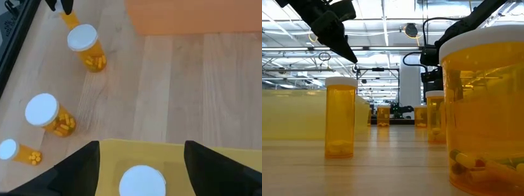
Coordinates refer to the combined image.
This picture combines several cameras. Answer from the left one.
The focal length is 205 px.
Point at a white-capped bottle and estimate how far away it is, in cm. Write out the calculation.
Location: (143, 188)
Edge pixels: (119, 189), (165, 189)
Apparent span = 165 - 119 = 46 px
Physical span ≈ 4.4 cm
Distance = focal length × physical span / apparent span = 205 × 4.4 / 46 = 19.6 cm
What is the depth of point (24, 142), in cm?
32.1
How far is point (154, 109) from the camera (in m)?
0.295
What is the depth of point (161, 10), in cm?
29.4
